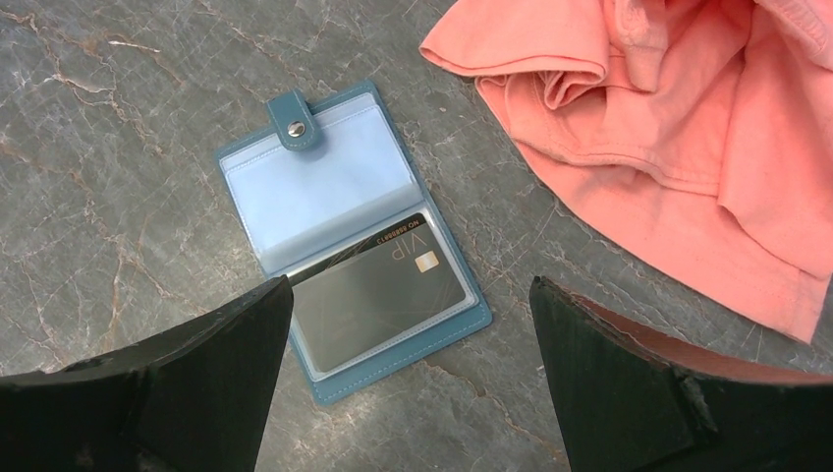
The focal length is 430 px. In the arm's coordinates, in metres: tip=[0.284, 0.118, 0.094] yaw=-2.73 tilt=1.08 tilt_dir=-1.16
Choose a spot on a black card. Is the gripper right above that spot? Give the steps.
Black card: at (386, 289)
Where the gripper would land: (411, 296)
Offset right in the image ≈ -0.014 m
Offset up in the image ≈ 0.004 m
Image right, in the arm's axes = (cos(yaw), sin(yaw)) = (cos(-2.73), sin(-2.73)) = (-0.916, -0.400)
Image up, in the arm's axes = (-sin(yaw), cos(yaw)) = (0.400, -0.916)
Move = offset right · image right + offset up · image up = -0.014 · (-0.916, -0.400) + 0.004 · (0.400, -0.916) = (0.014, 0.002) m
Goal = tip + move = (0.284, 0.118) + (0.014, 0.002) = (0.298, 0.120) m
Length of the move = √(0.014² + 0.002²) = 0.014 m
Lined up (within 0.02 m)? 0.014 < 0.02, so yes
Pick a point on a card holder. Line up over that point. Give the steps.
Card holder: at (345, 228)
Where the gripper would land: (411, 296)
Offset right in the image ≈ -0.036 m
Offset up in the image ≈ 0.037 m
Image right, in the arm's axes = (cos(yaw), sin(yaw)) = (cos(-2.73), sin(-2.73)) = (-0.916, -0.400)
Image up, in the arm's axes = (-sin(yaw), cos(yaw)) = (0.400, -0.916)
Move = offset right · image right + offset up · image up = -0.036 · (-0.916, -0.400) + 0.037 · (0.400, -0.916) = (0.048, -0.019) m
Goal = tip + move = (0.284, 0.118) + (0.048, -0.019) = (0.332, 0.099) m
Length of the move = √(0.048² + (-0.019)²) = 0.052 m
Lined up before the move (within 0.02 m)? 0.052 ≥ 0.02, so no
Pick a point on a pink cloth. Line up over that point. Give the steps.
Pink cloth: at (657, 98)
Where the gripper would land: (411, 296)
Offset right in the image ≈ 0.124 m
Offset up in the image ≈ 0.097 m
Image right, in the arm's axes = (cos(yaw), sin(yaw)) = (cos(-2.73), sin(-2.73)) = (-0.916, -0.400)
Image up, in the arm's axes = (-sin(yaw), cos(yaw)) = (0.400, -0.916)
Move = offset right · image right + offset up · image up = 0.124 · (-0.916, -0.400) + 0.097 · (0.400, -0.916) = (-0.075, -0.138) m
Goal = tip + move = (0.284, 0.118) + (-0.075, -0.138) = (0.209, -0.020) m
Length of the move = √((-0.075)² + (-0.138)²) = 0.157 m
Lined up before the move (within 0.02 m)? 0.157 ≥ 0.02, so no
